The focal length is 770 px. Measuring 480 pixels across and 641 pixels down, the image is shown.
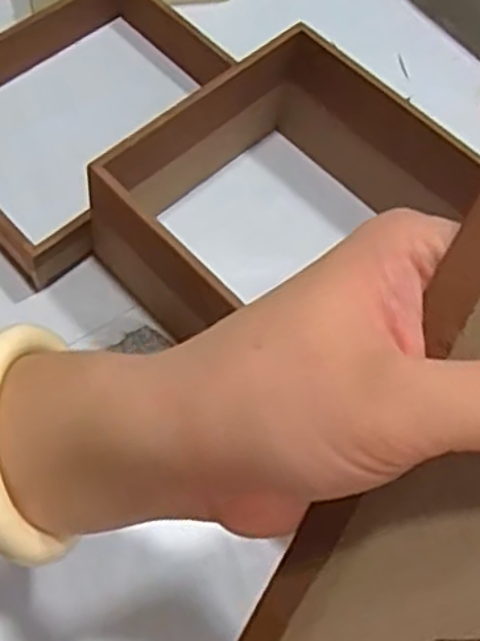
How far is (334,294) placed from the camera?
0.20 m

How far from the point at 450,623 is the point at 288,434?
0.07m

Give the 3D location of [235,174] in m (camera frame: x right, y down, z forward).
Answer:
(-0.004, -0.101, 0.522)

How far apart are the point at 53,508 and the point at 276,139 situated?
13.54 inches

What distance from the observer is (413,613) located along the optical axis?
0.22 m

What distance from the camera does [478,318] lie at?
0.20 metres

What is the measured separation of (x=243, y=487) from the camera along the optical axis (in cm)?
20.5

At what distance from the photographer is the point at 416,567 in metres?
0.21

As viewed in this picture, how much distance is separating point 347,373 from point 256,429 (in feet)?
0.08

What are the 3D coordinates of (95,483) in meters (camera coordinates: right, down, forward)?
(-0.043, 0.047, 0.232)

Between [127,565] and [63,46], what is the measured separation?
0.35 meters

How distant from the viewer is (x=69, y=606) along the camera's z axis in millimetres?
386

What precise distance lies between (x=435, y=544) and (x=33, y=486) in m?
0.12

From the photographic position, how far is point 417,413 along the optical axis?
0.18 meters

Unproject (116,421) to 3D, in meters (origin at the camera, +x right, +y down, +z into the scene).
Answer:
(-0.034, 0.027, 0.212)

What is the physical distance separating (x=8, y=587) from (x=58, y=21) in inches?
14.20

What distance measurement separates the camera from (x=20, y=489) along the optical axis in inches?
9.79

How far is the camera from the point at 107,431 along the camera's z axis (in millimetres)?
216
